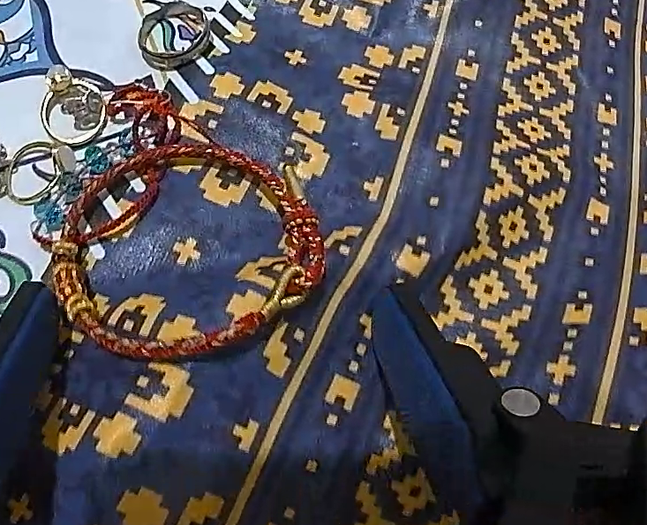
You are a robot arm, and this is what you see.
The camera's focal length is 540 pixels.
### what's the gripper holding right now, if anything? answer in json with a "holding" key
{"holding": null}

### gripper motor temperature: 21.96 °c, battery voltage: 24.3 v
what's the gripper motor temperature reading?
the gripper motor temperature reads 21.96 °c.

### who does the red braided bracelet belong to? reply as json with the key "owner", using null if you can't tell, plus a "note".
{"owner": null, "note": "can't tell who owns it from the photo"}

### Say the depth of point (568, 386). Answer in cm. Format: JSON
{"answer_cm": 11.0}

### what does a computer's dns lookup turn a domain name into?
an ip address

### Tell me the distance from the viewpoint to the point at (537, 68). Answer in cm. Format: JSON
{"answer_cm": 15.6}

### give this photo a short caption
jewelry on a patterned cloth

